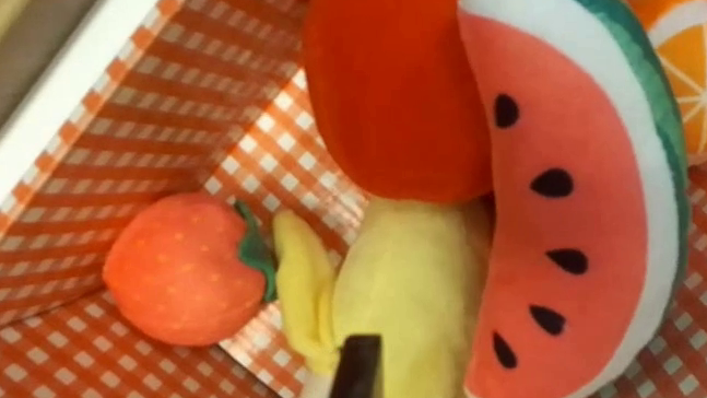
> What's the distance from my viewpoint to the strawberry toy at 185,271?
~269 mm
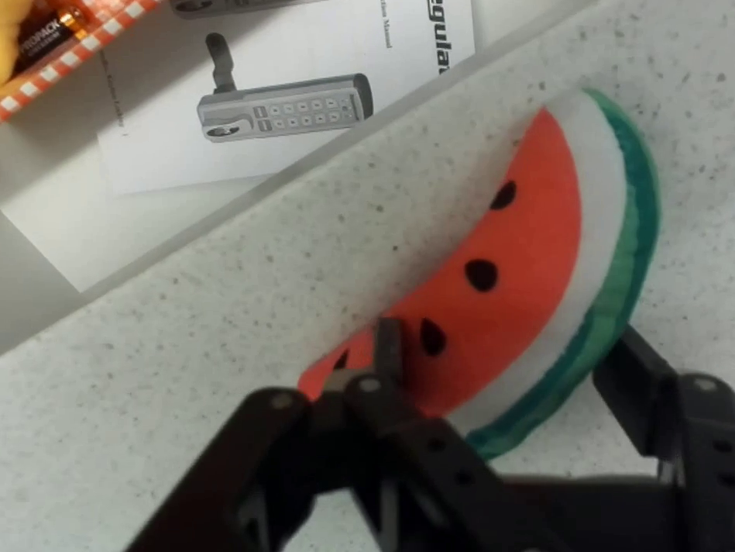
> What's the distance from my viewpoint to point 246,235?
~177 mm
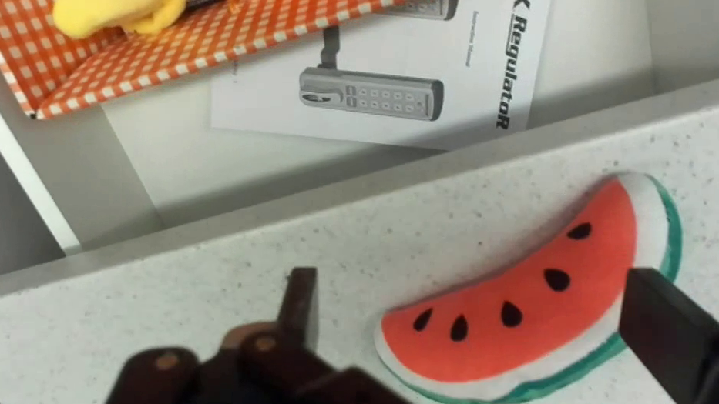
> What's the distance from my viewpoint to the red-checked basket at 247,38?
~279 mm
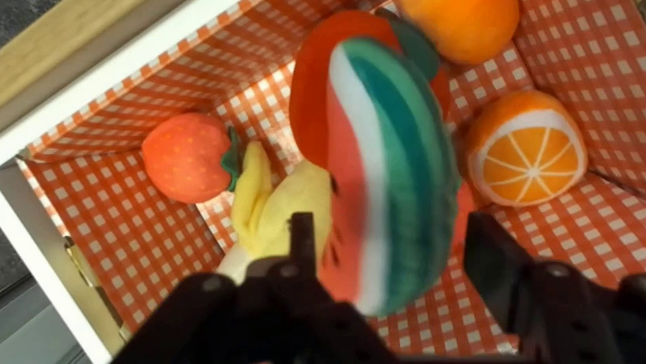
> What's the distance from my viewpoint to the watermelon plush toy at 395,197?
~166 mm
